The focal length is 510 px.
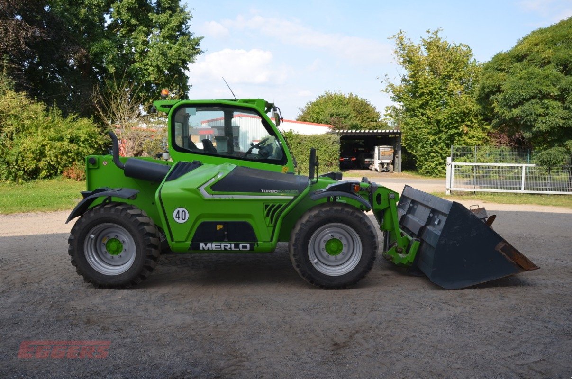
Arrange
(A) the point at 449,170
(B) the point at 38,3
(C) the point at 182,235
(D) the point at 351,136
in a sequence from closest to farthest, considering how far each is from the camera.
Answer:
(C) the point at 182,235
(A) the point at 449,170
(B) the point at 38,3
(D) the point at 351,136

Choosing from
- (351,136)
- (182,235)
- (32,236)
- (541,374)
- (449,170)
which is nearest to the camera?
(541,374)

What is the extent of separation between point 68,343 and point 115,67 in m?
27.2

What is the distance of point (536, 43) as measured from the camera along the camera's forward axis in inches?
758

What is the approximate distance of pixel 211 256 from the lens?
7816 millimetres

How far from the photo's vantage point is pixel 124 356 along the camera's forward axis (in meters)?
3.96

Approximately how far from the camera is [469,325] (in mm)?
4645

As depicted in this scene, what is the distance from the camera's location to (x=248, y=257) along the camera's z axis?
25.6 ft

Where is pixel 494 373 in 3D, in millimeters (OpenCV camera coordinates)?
(1486, 1315, 3654)

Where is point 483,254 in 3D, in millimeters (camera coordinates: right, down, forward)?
(2208, 730, 5730)

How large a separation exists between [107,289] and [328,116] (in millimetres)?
49021

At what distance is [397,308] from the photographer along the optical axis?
17.0 ft

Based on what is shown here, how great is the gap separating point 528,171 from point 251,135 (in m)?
14.4

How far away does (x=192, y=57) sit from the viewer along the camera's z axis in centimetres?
3028

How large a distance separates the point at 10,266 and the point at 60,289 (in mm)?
1736

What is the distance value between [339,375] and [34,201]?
1335 cm

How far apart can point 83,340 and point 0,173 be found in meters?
17.4

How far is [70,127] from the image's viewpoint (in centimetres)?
2173

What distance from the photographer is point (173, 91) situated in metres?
26.8

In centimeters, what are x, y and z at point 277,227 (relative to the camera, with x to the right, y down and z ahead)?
(-9, 42, 568)

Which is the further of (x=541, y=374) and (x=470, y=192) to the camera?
(x=470, y=192)

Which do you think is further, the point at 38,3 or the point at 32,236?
the point at 38,3
